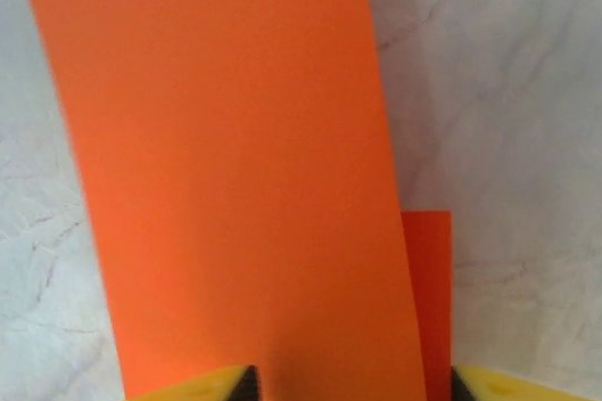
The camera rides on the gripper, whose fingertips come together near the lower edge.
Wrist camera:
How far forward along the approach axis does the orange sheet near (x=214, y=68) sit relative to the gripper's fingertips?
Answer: The orange sheet near (x=214, y=68): 2.8 centimetres.
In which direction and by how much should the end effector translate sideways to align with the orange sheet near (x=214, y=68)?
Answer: From here, 2.8 centimetres left.
